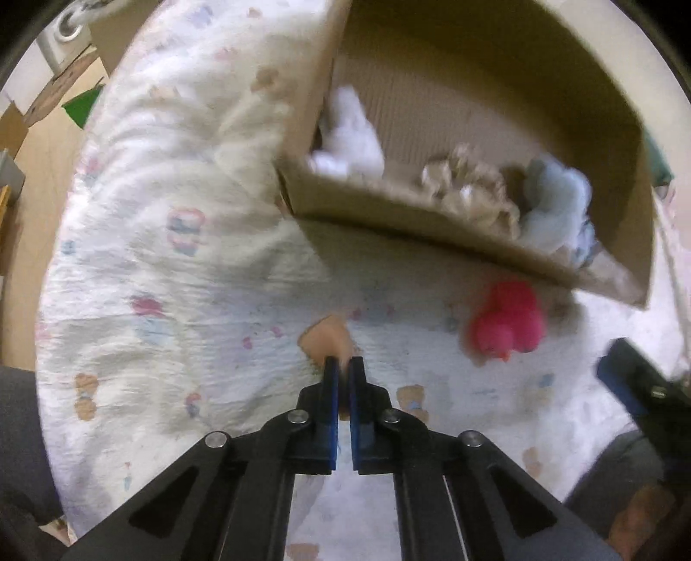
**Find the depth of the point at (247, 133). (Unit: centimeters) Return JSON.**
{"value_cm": 14.5}

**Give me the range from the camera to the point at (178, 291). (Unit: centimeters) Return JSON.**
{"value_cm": 11.2}

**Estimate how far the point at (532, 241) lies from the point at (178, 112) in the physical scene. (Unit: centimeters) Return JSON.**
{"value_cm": 25.4}

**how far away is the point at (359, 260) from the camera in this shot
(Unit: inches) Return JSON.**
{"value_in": 5.4}

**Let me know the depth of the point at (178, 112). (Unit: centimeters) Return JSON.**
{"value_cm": 12.7}

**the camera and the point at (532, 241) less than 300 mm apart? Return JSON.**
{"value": true}

